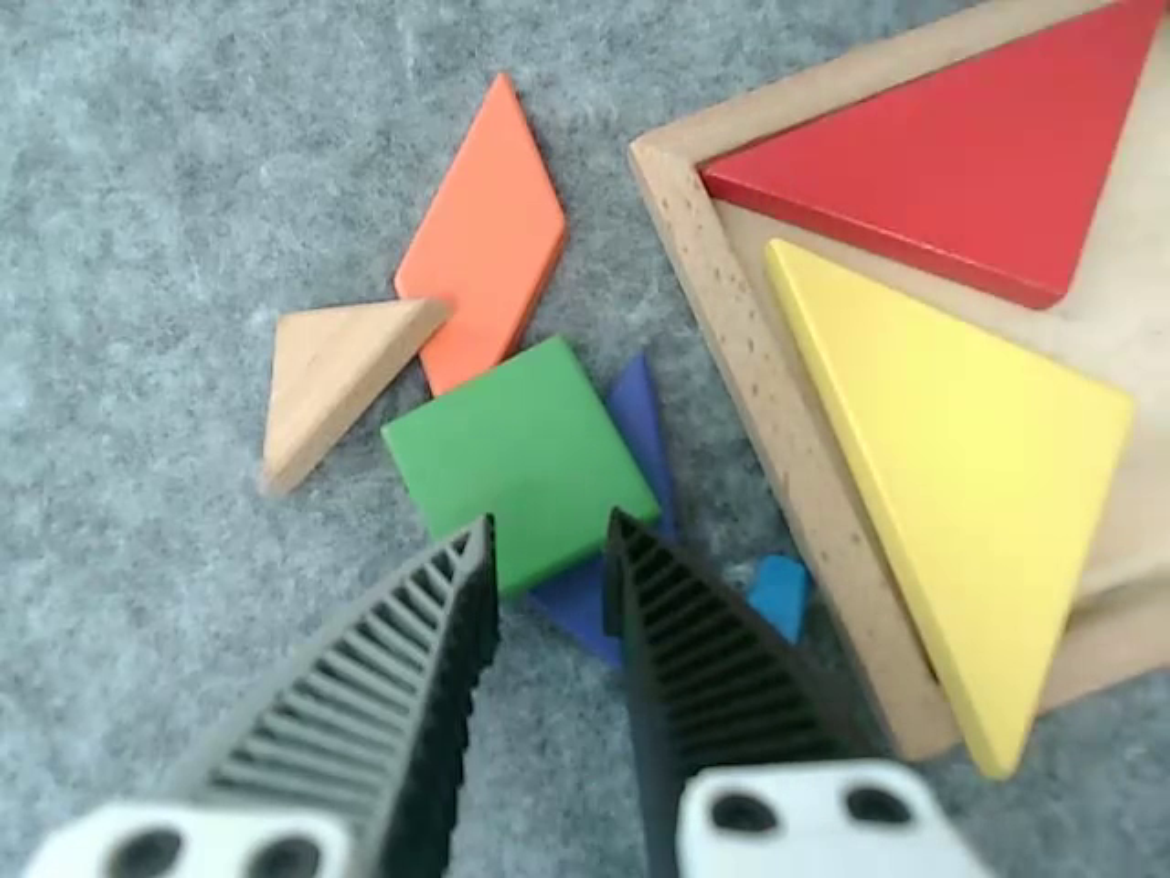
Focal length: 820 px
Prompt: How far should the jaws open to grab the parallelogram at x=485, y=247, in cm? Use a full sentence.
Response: The real-world width of the parallelogram at x=485, y=247 is close to 3 cm.

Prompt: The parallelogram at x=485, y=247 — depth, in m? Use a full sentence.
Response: The parallelogram at x=485, y=247 sits 0.16 m from the camera.

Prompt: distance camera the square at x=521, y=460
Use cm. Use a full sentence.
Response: From the lens, the square at x=521, y=460 is about 14 cm away.

